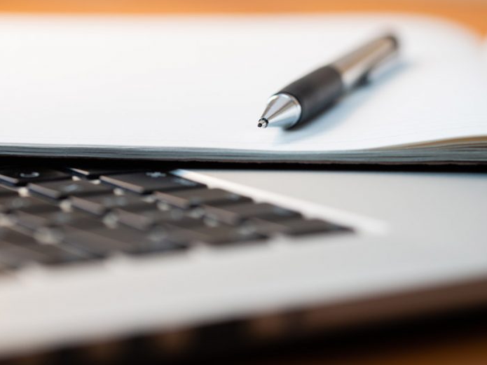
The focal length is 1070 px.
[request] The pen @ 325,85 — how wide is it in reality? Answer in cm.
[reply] 1.3 centimeters.
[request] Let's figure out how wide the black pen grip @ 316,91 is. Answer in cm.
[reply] 1.3 centimeters.
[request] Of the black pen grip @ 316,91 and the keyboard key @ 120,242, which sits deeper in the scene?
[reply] The black pen grip.
